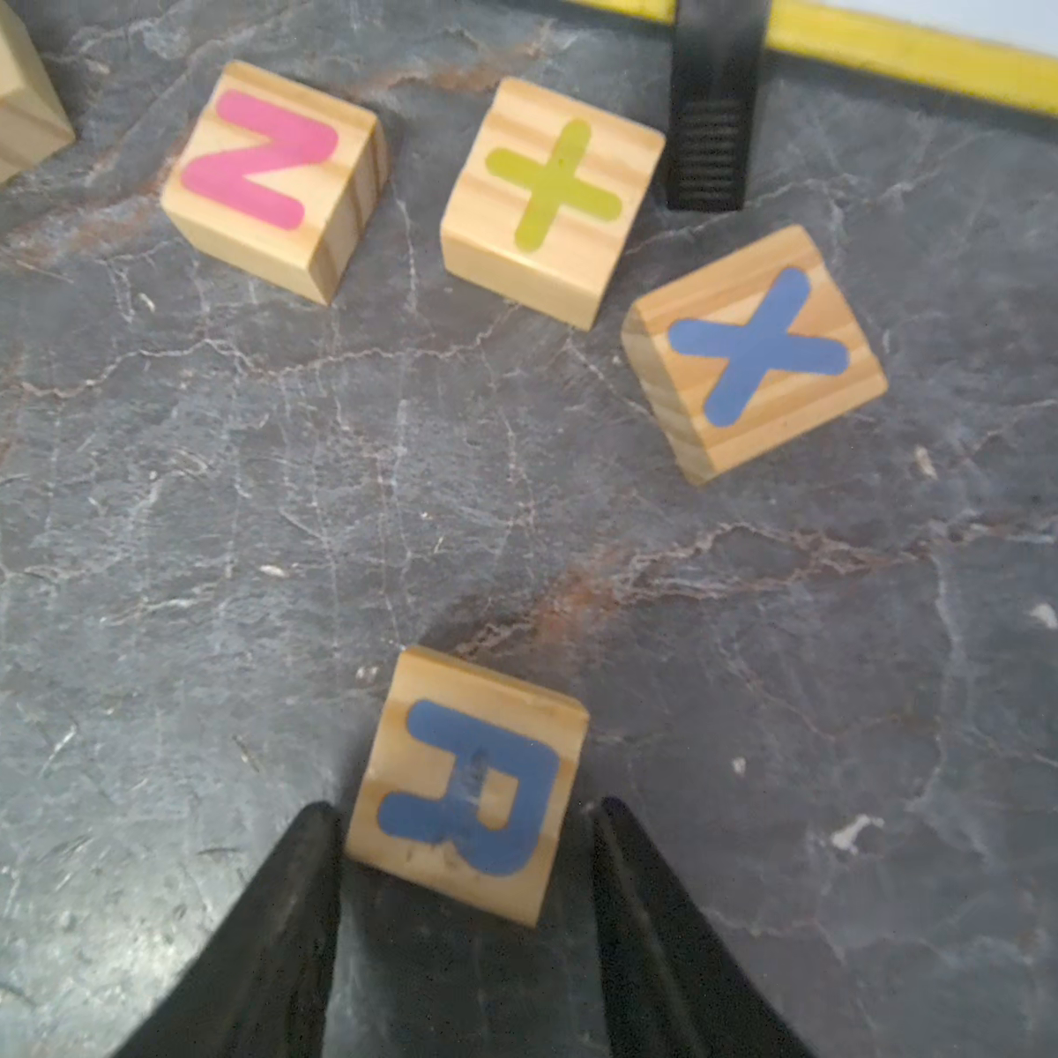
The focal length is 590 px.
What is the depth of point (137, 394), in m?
0.114
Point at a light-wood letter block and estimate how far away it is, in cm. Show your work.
Pixel: (555, 178)
Edges: (464, 167), (627, 233)
Apparent size = √((627 - 464)² + (233 - 167)²) = 176 px
Real size ≈ 2.9 cm
Depth = focal length × real size / apparent size = 590 × 2.9 / 176 = 9.7 cm
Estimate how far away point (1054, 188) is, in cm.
10.8
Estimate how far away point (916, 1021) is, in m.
0.092
